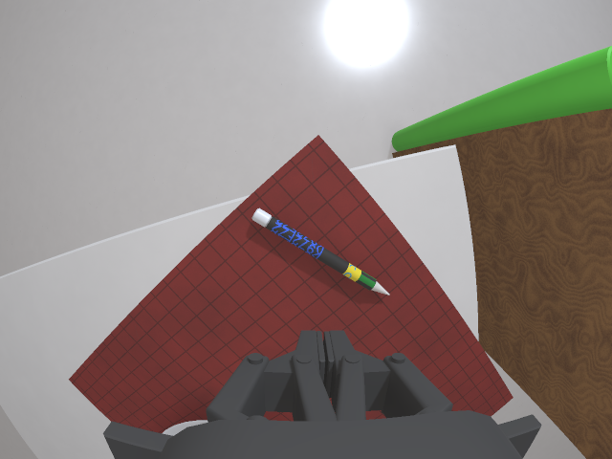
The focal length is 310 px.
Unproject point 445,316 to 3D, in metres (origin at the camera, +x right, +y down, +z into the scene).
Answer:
(0.126, 0.078, 0.254)

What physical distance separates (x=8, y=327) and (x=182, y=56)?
1120mm

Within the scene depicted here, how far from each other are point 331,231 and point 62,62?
62.18 inches

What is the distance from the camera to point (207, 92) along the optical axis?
1052 mm

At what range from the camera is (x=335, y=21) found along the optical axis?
1.017 m

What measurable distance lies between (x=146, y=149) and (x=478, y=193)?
1127mm

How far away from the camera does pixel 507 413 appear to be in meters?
1.361

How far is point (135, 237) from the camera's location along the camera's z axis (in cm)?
23.5

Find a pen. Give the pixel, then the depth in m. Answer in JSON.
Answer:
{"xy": [316, 251], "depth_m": 0.230}

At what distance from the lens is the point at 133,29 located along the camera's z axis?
98.6 centimetres

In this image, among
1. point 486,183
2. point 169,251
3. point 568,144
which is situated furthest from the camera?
point 486,183

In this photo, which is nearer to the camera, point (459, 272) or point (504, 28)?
point (459, 272)

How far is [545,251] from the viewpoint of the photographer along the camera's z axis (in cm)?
40.6

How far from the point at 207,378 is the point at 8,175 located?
5.576 feet

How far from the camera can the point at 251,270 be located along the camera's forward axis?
0.242 meters

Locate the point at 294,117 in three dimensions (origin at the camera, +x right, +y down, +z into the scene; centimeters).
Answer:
(-4.1, -40.7, 107.9)

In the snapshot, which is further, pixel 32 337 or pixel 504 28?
pixel 504 28

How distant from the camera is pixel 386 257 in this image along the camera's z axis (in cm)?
24.3
